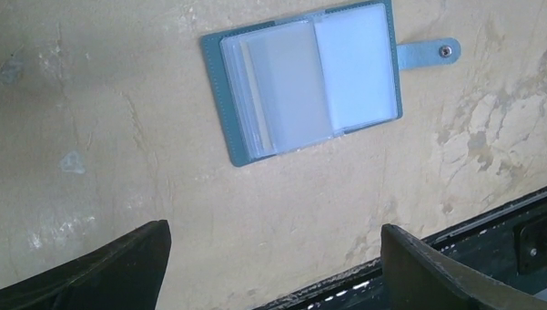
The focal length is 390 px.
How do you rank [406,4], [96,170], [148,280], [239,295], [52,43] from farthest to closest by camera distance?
[239,295] > [406,4] > [96,170] > [52,43] > [148,280]

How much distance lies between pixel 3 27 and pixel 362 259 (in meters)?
0.348

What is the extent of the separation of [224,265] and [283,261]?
0.056 metres

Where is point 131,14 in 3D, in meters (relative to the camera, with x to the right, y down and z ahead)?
(-0.097, -0.096, 0.275)

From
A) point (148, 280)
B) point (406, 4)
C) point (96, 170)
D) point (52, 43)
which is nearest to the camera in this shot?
point (148, 280)

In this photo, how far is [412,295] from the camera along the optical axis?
106mm

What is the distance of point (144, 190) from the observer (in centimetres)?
30.7

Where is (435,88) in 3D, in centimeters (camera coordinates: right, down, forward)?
(15.4, -6.3, 36.5)

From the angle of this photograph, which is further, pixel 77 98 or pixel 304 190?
pixel 304 190

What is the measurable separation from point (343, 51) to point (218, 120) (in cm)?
11.4

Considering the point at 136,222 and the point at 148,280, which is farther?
the point at 136,222

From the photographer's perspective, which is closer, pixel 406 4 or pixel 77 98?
pixel 77 98

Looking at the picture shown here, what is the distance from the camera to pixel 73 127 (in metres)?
0.281

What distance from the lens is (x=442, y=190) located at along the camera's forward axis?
400 millimetres

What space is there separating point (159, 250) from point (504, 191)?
421 mm

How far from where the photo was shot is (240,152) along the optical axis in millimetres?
317

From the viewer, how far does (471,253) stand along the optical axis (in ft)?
1.410

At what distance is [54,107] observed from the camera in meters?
0.275

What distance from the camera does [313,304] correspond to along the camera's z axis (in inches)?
15.05

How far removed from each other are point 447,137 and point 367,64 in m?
0.128

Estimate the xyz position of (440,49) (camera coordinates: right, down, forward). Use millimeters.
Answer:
(148, -93, 340)

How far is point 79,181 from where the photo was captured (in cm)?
29.2

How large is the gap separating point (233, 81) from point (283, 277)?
18.8 centimetres
